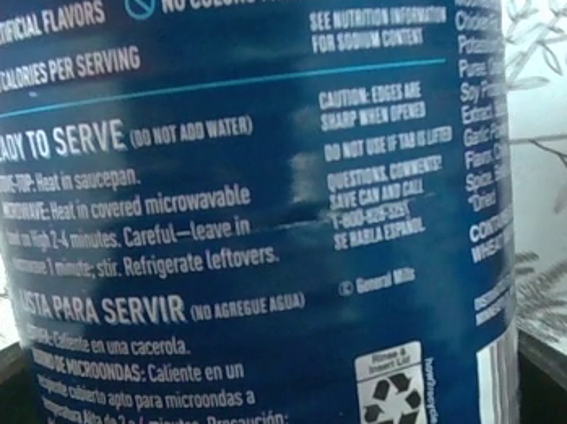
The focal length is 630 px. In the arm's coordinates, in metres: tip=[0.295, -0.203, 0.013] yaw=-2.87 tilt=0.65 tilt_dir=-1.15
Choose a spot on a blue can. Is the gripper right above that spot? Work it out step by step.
Blue can: pixel (231, 56)
Spot straight below the gripper: (282, 329)
Gap right in the picture ≈ 0.004 m
Gap up in the picture ≈ 0.057 m
Picture right, in the arm's axes = (cos(yaw), sin(yaw)) = (cos(-2.87), sin(-2.87)) = (-0.963, -0.268)
Picture up, in the arm's axes = (-sin(yaw), cos(yaw)) = (0.268, -0.963)
Move = gap right × picture right + gap up × picture up = 0.004 × (-0.963, -0.268) + 0.057 × (0.268, -0.963) = (0.011, -0.056) m
New position = tip + move = (0.295, -0.203) + (0.011, -0.056) = (0.306, -0.259) m
Length of the move = √(0.011² + (-0.056)²) = 0.057 m
Lined up (within 0.02 m)? 0.057 ≥ 0.02, so no
